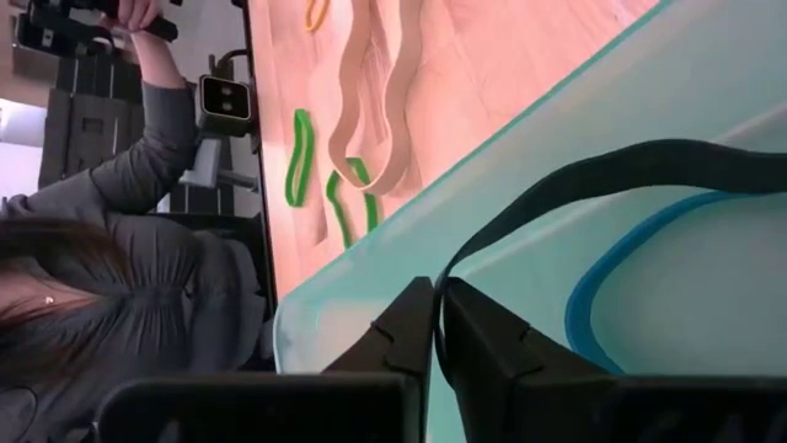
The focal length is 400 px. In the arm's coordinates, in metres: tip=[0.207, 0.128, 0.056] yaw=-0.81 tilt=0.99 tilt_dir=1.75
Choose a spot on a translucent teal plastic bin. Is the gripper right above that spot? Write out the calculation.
Translucent teal plastic bin: pixel (686, 79)
Where the gripper would land: (555, 286)
Error right in the picture ≈ 0.045 m
Error up in the picture ≈ 0.062 m
Picture right, in the arm's axes = (cos(yaw), sin(yaw)) = (cos(-0.81), sin(-0.81)) = (0.689, -0.724)
Picture up, in the arm's axes = (-sin(yaw), cos(yaw)) = (0.724, 0.689)
Move = error right * picture right + error up * picture up = 0.045 * (0.689, -0.724) + 0.062 * (0.724, 0.689) = (0.076, 0.010) m
Goal = tip + move = (0.207, 0.128) + (0.076, 0.010) = (0.283, 0.138) m
Length of the move = sqrt(0.076^2 + 0.010^2) = 0.077 m
Lined up (within 0.02 m)? 0.077 >= 0.02, so no
